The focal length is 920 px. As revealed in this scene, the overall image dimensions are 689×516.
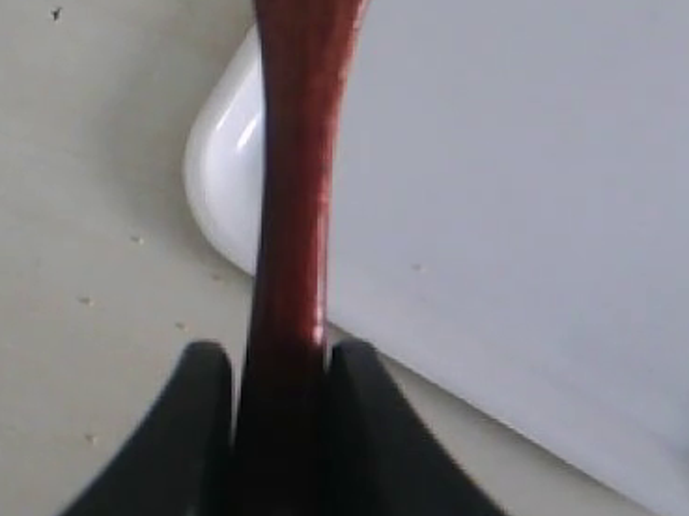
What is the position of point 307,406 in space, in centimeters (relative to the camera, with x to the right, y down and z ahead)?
(-0.4, 1.6, 10.4)

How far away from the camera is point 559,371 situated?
275 mm

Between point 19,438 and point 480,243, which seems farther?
point 480,243

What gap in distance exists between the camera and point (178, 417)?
96 mm

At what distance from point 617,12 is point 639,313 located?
9.3 cm

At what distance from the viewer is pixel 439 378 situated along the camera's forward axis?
0.264 m

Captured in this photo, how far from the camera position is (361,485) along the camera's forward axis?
0.093 meters

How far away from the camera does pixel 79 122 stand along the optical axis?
0.264 m

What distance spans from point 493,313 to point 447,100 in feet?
0.213

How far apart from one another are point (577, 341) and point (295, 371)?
0.188m

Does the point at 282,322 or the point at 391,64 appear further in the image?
the point at 391,64

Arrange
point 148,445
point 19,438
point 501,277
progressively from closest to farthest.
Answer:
point 148,445 → point 19,438 → point 501,277

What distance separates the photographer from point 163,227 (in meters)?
0.264

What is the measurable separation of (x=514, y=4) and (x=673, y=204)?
0.077 m

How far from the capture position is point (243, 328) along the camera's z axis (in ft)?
0.867

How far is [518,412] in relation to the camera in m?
0.268

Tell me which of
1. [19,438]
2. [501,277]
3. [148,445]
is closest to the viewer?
[148,445]

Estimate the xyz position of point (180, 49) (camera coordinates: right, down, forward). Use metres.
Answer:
(-0.049, -0.063, 0.271)

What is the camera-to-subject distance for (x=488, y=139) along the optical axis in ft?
0.918

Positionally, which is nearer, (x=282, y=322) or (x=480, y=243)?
(x=282, y=322)

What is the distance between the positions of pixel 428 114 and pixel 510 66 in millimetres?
30

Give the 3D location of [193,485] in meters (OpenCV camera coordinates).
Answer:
(-0.014, 0.020, 0.085)
